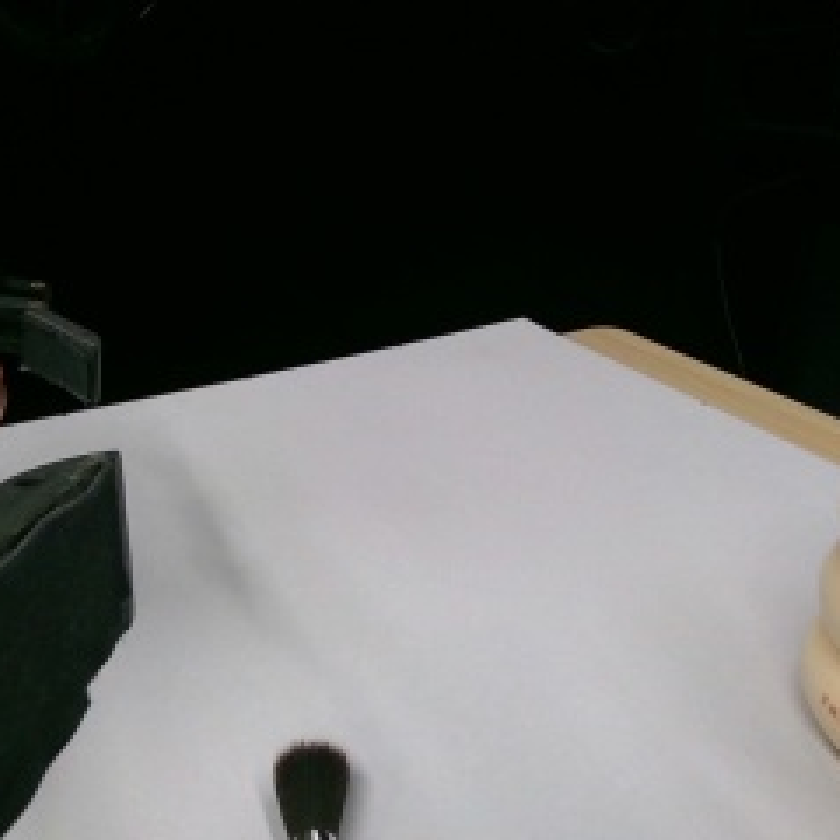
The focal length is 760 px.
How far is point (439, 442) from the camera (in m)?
0.46
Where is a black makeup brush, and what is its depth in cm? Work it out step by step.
Position in the image: (313, 771)
Edges: (278, 791), (344, 791)
Size in pixels = 344 − 278 = 66 px
Actual size ≈ 2.1 cm
Distance = focal length × actual size ÷ size in pixels = 760 × 2.1 ÷ 66 = 24.2 cm
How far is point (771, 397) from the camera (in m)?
0.56
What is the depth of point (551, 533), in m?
0.38
